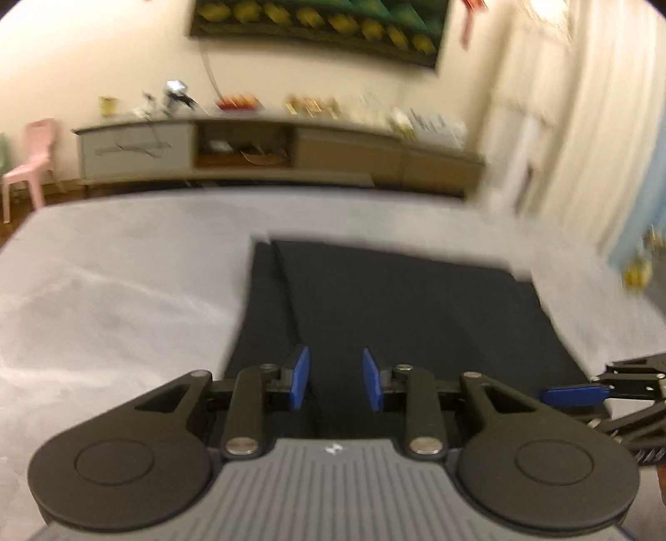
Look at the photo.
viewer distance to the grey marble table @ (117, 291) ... 217 mm
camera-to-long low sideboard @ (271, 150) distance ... 1475 mm
